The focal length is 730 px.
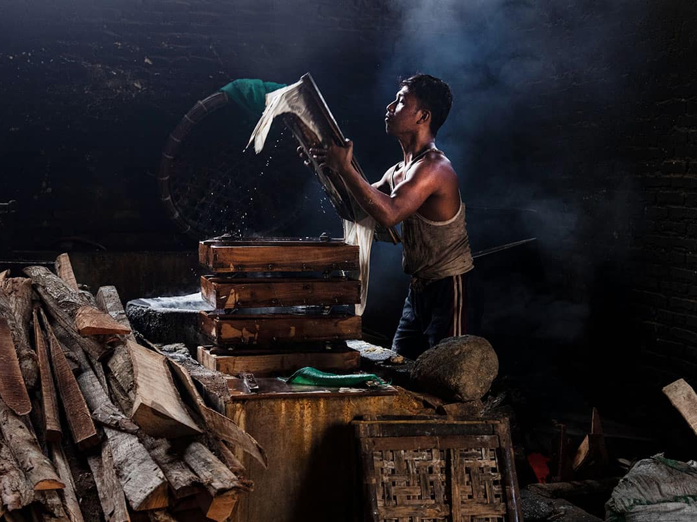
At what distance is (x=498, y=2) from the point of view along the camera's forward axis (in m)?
8.25

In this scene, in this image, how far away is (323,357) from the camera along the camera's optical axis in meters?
3.73

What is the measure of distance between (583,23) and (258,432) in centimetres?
554

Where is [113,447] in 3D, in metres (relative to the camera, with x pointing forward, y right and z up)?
(2.56, -0.82, -0.66)

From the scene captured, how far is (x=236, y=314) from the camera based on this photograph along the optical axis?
3.63 metres

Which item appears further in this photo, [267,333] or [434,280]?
[434,280]

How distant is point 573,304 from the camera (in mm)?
7189

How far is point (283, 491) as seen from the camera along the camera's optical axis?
11.0 feet

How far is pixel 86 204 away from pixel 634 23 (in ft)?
19.0

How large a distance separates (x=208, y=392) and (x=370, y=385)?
0.77 metres

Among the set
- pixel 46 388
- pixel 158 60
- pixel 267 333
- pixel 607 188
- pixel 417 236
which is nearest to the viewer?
pixel 46 388

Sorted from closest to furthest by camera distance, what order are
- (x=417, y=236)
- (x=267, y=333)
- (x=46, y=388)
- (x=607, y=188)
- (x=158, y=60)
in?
(x=46, y=388) < (x=267, y=333) < (x=417, y=236) < (x=607, y=188) < (x=158, y=60)

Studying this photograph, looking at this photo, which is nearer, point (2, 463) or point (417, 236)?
point (2, 463)

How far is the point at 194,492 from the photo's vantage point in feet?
7.66

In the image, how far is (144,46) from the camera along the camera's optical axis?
8.06 m

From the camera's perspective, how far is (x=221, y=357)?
11.7 feet

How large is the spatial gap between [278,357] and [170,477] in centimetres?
133

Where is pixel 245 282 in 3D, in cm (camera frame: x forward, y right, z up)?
(358, -50, -10)

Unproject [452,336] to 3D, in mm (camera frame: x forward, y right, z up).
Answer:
(4330, 611, -444)

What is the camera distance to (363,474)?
124 inches

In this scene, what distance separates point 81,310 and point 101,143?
17.1 feet

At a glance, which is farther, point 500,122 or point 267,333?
point 500,122

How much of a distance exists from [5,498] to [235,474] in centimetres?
71
